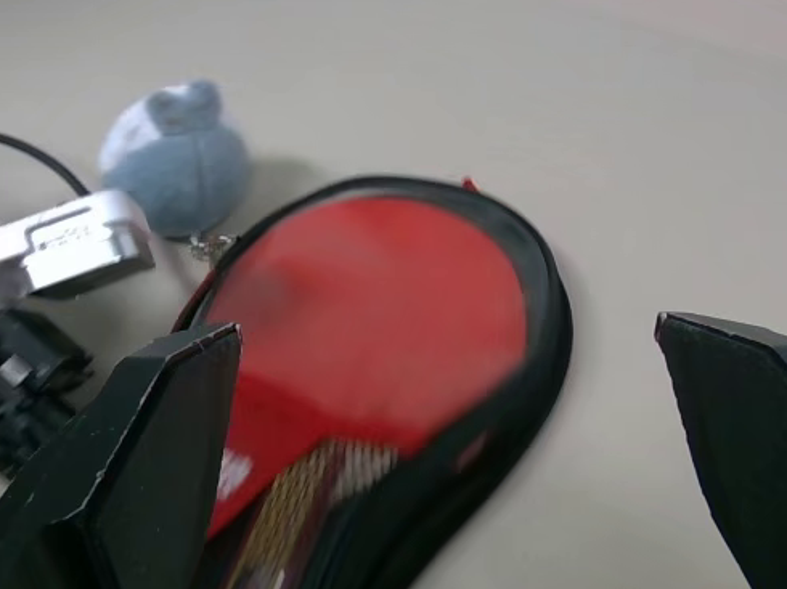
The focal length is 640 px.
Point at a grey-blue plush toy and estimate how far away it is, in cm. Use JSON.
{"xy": [171, 151], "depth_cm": 32.9}
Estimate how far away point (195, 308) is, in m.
0.309
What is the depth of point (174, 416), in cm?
7.5
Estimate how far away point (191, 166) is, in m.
0.333
